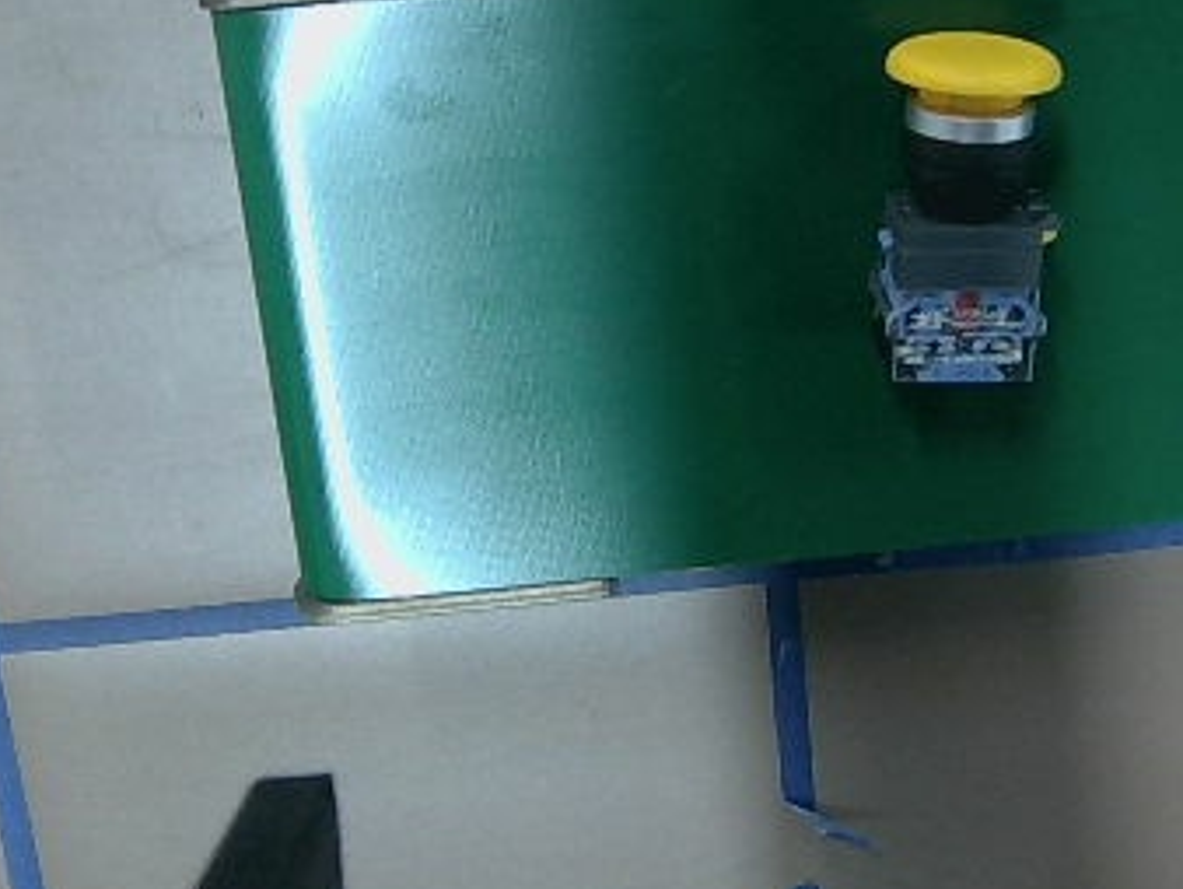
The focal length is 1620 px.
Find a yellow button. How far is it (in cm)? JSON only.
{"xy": [960, 71], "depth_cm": 35.6}
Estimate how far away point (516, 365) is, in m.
0.39
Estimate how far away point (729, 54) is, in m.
0.37
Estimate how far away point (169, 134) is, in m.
0.45
